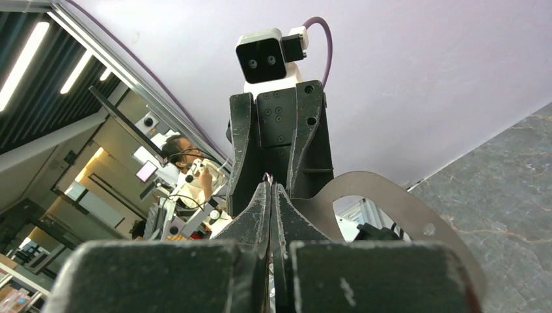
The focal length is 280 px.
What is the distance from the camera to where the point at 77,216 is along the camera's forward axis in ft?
16.277

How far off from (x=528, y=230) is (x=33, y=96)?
15.372 ft

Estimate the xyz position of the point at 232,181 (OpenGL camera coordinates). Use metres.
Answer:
(-0.028, -0.016, -0.183)

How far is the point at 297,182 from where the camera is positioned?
17.6 cm

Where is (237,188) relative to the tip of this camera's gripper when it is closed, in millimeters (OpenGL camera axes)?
(-22, -3, -32)

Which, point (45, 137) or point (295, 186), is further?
point (45, 137)

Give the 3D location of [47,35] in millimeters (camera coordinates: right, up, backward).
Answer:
(-2457, 1310, -2998)

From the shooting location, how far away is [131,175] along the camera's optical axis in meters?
4.843

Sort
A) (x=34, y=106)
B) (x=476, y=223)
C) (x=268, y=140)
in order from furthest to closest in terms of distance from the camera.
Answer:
(x=34, y=106) > (x=476, y=223) > (x=268, y=140)

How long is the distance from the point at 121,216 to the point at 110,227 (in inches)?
9.78

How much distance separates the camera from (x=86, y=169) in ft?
15.818

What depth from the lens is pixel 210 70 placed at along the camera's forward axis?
2.268 feet

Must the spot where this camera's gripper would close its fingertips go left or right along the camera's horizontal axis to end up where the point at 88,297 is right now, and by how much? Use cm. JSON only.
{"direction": "left", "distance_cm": 1.8}

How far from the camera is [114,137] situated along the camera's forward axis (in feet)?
15.204

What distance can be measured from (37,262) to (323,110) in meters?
6.087

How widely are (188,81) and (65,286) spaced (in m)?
0.737

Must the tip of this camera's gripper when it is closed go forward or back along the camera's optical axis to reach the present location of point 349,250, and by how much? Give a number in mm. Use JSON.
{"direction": "back", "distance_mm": 117}

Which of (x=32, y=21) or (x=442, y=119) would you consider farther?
(x=32, y=21)

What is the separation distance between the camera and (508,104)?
64.2 centimetres

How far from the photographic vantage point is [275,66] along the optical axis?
263 millimetres

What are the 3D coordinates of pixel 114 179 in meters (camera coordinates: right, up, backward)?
(-2.821, -0.395, -4.898)

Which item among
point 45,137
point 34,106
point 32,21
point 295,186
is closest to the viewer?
point 295,186

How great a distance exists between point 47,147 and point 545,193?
5408mm

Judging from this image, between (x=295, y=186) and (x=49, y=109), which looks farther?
(x=49, y=109)

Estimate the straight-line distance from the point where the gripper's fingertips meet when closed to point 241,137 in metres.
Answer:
0.084

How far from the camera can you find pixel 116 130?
15.055 ft

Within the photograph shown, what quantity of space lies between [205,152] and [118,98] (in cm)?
445.0
